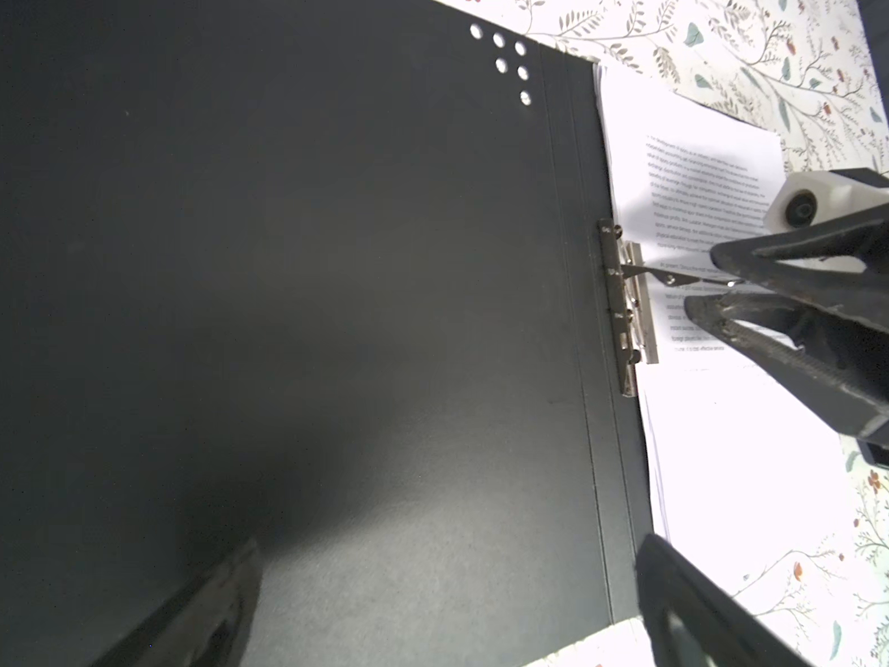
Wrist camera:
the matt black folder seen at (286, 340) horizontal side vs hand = left
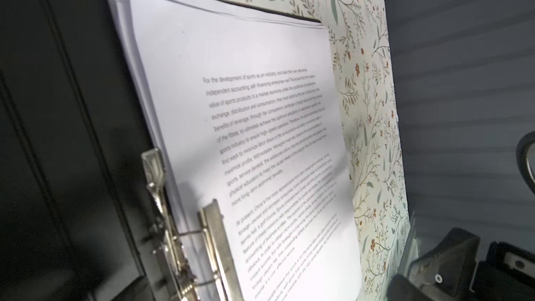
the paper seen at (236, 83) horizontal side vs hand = left
